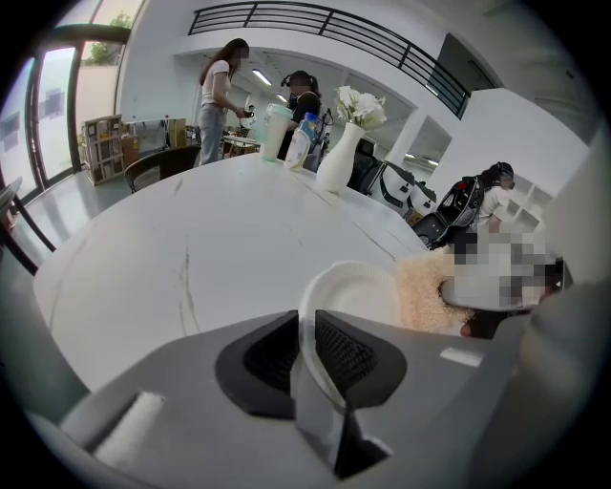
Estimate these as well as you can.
The range from the camera to pixel column 362, row 152 is 159.7 cm.
From pixel column 362, row 152 to pixel column 432, row 252 it is 196.6 cm.
Comparing pixel column 392, row 170 with pixel column 432, row 252, the object at greater depth is pixel column 392, row 170.
The distance between the camera and pixel column 311, row 367 comes out to 9.5 cm.
Pixel column 353, row 249 lies at roughly 22.2 cm from the camera.
Judging by eye, pixel column 297, row 232 is 20.3 cm from the camera.
The estimated depth of pixel column 200, row 182 from the camera is 21.3 cm.
